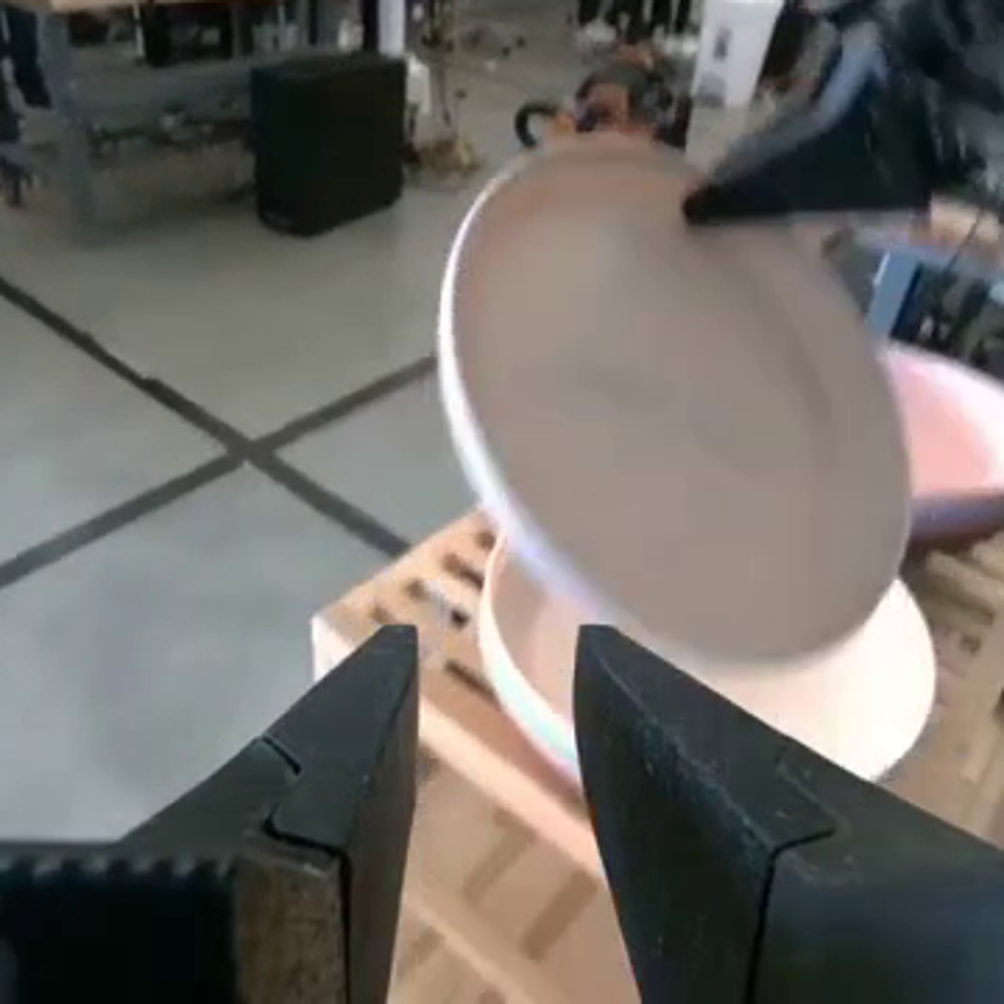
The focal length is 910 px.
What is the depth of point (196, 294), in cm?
310.1
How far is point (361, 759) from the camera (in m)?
0.070
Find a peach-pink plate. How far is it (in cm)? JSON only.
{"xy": [843, 698], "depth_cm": 39.4}
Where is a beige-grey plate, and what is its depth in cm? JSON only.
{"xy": [676, 428], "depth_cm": 32.0}
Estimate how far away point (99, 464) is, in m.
2.286
